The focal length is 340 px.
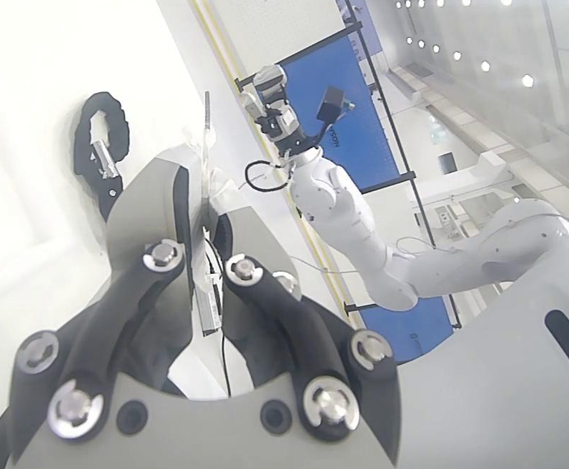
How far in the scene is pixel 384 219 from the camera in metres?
3.73

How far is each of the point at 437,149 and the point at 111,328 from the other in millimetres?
6973

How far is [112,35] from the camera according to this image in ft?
1.64

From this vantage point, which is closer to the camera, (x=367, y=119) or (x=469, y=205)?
(x=367, y=119)

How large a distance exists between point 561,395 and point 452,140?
668.8 centimetres

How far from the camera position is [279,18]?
8.547 ft

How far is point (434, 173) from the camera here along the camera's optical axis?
20.898ft

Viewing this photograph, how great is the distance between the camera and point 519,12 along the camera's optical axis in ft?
15.50

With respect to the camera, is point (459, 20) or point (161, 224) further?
point (459, 20)

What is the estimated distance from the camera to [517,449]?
423 mm

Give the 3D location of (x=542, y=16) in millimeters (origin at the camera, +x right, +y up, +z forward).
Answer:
(3330, 2747, 4449)

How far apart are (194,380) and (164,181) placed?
90.5 cm

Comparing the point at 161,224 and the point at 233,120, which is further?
the point at 233,120

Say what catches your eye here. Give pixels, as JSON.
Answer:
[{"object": "key", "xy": [207, 101]}]

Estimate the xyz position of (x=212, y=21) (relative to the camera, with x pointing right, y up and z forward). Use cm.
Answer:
(-58.3, 182.3, 265.4)

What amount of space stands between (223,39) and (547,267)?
294.9 cm

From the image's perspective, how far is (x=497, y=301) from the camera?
53.3cm

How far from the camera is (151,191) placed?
105 mm
